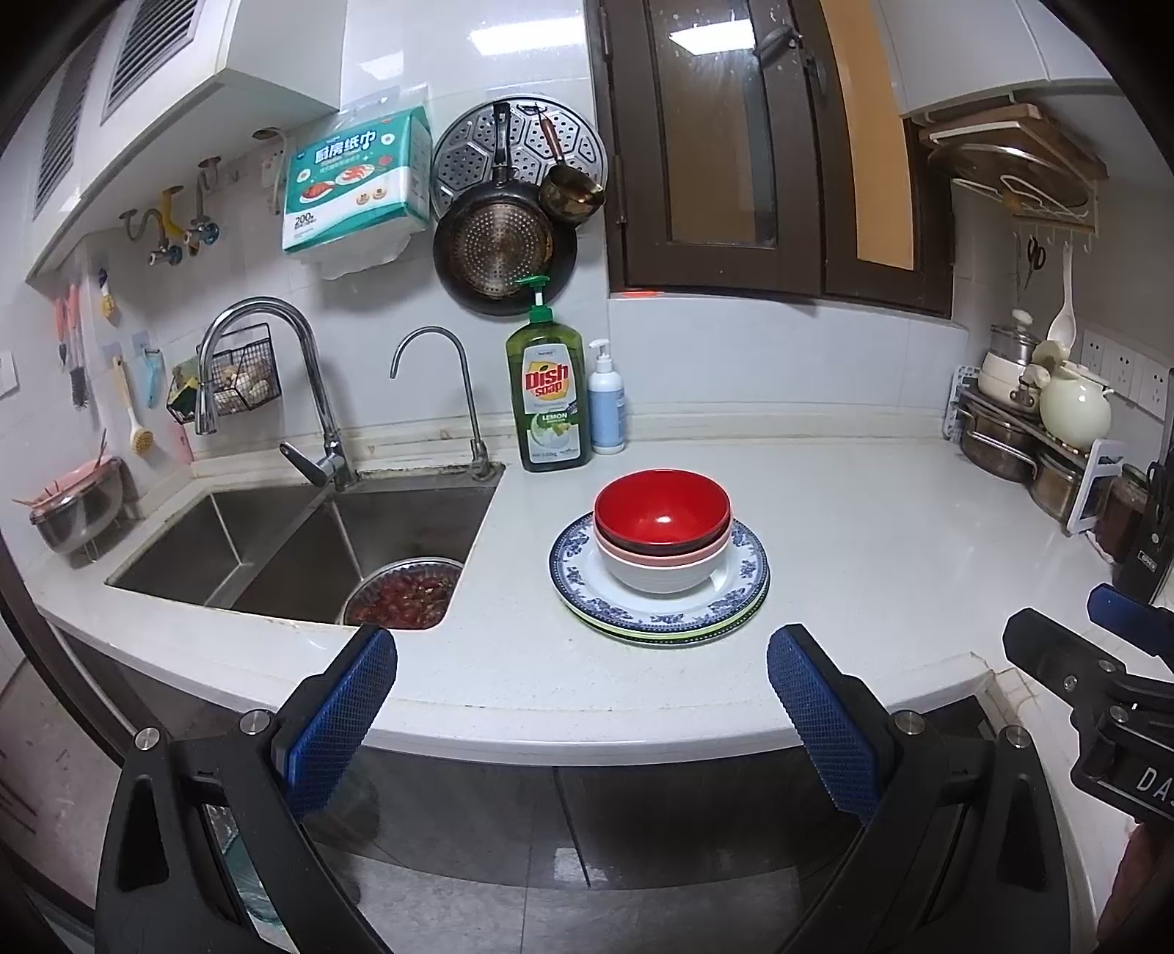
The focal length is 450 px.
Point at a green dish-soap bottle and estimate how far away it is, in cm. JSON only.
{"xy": [544, 352], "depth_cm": 60.3}
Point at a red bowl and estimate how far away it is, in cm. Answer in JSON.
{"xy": [650, 511], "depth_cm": 44.7}
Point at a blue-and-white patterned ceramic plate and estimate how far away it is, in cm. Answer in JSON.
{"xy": [580, 577], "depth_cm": 43.3}
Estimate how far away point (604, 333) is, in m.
0.705
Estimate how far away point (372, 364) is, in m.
0.736
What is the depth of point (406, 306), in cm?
68.4
